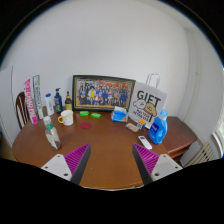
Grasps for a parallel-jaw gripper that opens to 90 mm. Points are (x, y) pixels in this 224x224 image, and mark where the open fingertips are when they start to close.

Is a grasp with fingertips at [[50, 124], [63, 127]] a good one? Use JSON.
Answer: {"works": false, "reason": "finger_hits_object"}

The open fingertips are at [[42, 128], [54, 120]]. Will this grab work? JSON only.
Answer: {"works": true}

